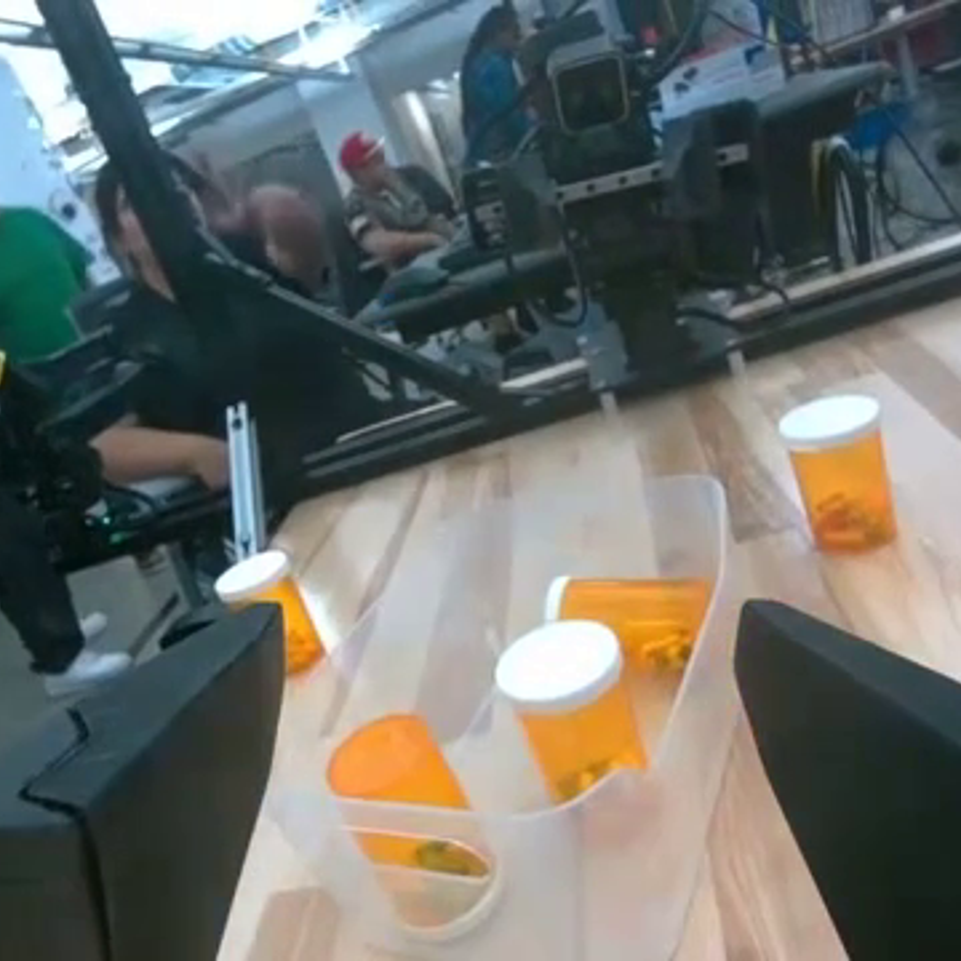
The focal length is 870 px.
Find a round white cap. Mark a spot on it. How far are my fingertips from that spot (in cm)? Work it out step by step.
Where the fingertips would meet: at (517, 637), depth: about 10.9 cm
Round white cap: at (828, 423), depth: about 40.6 cm
Ahead = object depth - fingertip depth = 40.6 - 10.9 = 29.7 cm
Right of the fingertips: about 17.5 cm
Down from the fingertips: about -5.0 cm
Distance = sqrt(ahead^2 + right^2 + down^2) = sqrt(29.7^2 + 17.5^2 + (-5.0)^2) = 34.8 cm
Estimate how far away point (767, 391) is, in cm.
64.1
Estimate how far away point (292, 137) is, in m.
4.15
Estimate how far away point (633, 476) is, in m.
0.60
